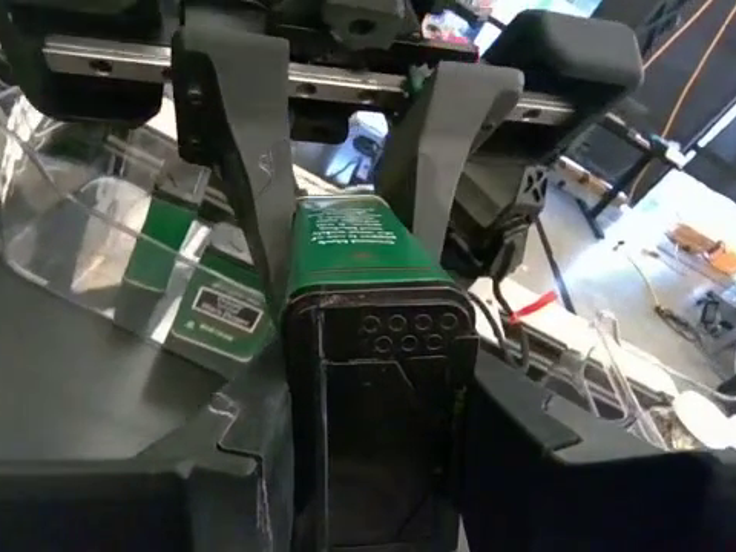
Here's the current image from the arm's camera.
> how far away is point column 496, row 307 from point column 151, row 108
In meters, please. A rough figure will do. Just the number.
0.45
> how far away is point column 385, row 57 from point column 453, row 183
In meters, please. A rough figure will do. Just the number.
0.05
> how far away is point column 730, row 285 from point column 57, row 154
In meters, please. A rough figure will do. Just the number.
5.12
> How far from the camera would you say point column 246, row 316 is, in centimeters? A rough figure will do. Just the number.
32
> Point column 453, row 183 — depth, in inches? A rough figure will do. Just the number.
6
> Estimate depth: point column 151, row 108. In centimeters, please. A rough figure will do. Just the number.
17
